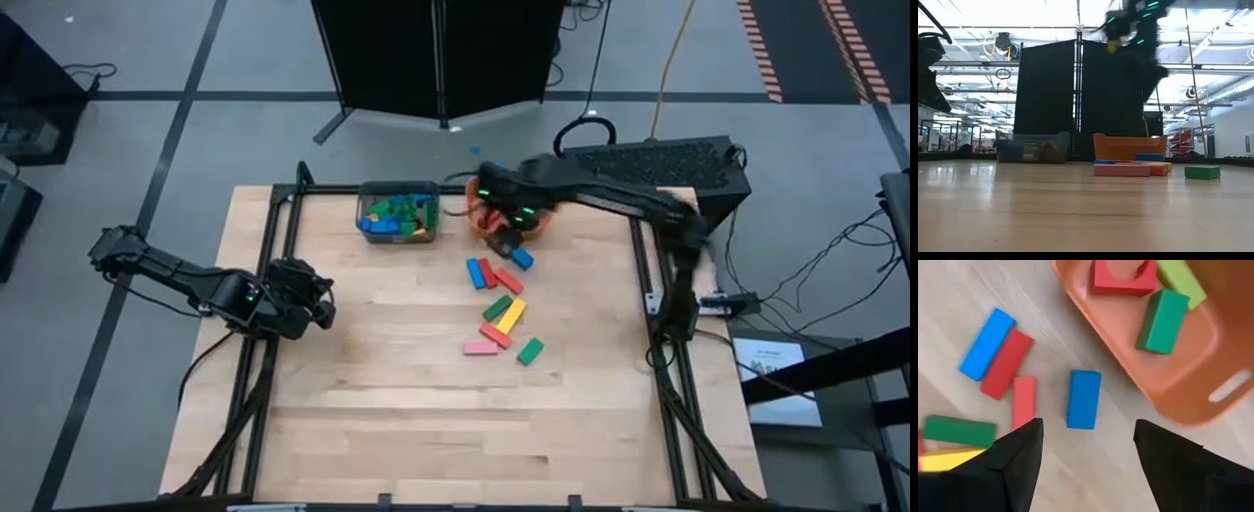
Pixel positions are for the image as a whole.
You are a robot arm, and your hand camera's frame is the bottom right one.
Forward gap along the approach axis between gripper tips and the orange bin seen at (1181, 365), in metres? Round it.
Close to 0.16 m.
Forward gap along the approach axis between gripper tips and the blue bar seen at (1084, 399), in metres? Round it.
Close to 0.12 m.
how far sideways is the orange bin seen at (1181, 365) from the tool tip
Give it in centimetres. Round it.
About 12 cm to the right, I think.
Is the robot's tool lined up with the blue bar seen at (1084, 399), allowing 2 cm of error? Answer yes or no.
No
